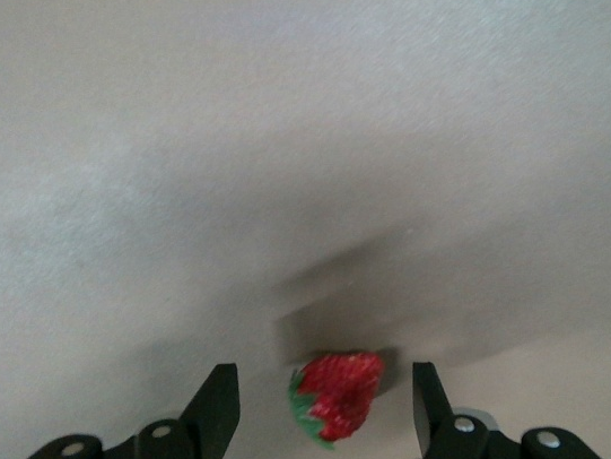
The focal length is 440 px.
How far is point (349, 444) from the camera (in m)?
0.186
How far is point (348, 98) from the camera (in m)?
0.152
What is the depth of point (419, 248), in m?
0.165
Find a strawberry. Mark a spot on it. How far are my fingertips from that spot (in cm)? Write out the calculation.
Where the fingertips would meet: pixel (325, 381), depth ≈ 16.4 cm
Strawberry: pixel (332, 392), depth ≈ 15.4 cm
Ahead = object depth - fingertip depth = 15.4 - 16.4 = -1.0 cm
Right of the fingertips ≈ 0.3 cm
Down from the fingertips ≈ 0.1 cm
Straight-line distance = √(ahead² + right² + down²) = √((-1.0)² + 0.3² + 0.1²) = 1.0 cm
